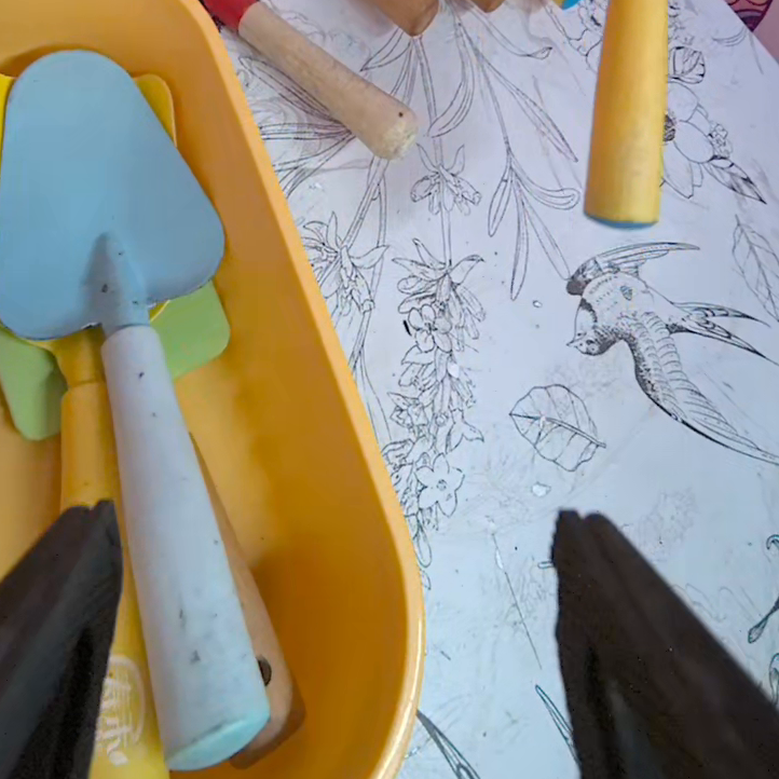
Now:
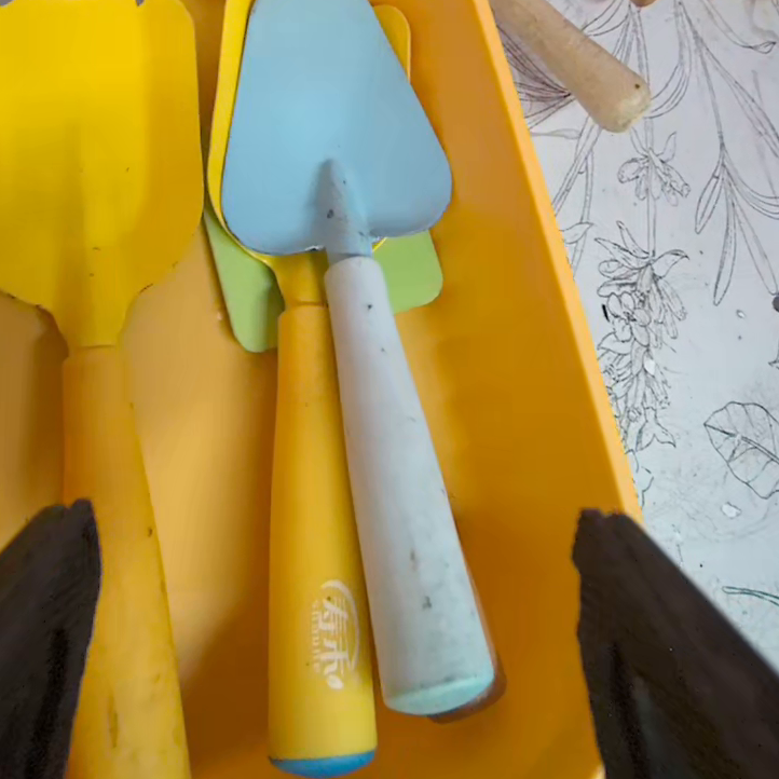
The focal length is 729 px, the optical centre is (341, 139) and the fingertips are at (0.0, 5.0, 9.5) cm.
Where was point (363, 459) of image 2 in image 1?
[137, 528]
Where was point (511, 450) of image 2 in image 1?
[302, 485]
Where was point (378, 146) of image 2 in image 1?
[149, 213]
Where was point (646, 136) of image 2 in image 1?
[436, 153]
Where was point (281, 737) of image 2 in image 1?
out of view
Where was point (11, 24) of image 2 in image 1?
out of view
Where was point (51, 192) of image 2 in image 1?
out of view
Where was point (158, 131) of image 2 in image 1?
out of view
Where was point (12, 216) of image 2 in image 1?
out of view
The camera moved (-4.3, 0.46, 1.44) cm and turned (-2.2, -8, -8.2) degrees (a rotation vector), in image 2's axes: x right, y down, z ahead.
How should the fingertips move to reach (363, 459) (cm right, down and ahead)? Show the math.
Match in image 1: (137, 528)
Lens distortion: small
Corrected for the turn = (137, 528) rotated by (2.2, 8, 8.2) degrees = (198, 457)
Shift in x = 198 - 363 = -165 px
Pixels from centre = 198 - 341 = -143 px
Depth = (focal length · move right - pixels from centre · move ahead) / shift = (729 · (-4.3) - (-143) · 1.44) / (-165) = (-3134.7 - (-205.92)) / (-165) = -2928.78 / (-165) = 17.8 cm
Right of the camera ≈ 0.5 cm
Down from the camera ≈ 7.3 cm
Offset = (right, down, depth) - fingertips = (0.5, 7.3, 17.8) - (0.0, 5.0, 9.5) = (0.5, 2.3, 8.3) cm
Between the fingers? no
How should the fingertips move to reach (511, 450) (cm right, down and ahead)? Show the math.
Match in image 1: (302, 485)
Lens distortion: small
Corrected for the turn = (302, 485) rotated by (2.2, 8, 8.2) degrees = (357, 449)
Shift in x = 357 - 511 = -154 px
Pixels from centre = 357 - 341 = 16 px
Depth = (focal length · move right - pixels from centre · move ahead) / shift = (729 · (-4.3) - 16 · 1.44) / (-154) = (-3134.7 - 23.04) / (-154) = -3157.74 / (-154) = 20.5 cm
Right of the camera ≈ 4.8 cm
Down from the camera ≈ 8.2 cm
Offset = (right, down, depth) - fingertips = (4.8, 8.2, 20.5) - (0.0, 5.0, 9.5) = (4.8, 3.2, 11.0) cm
Between the fingers? no
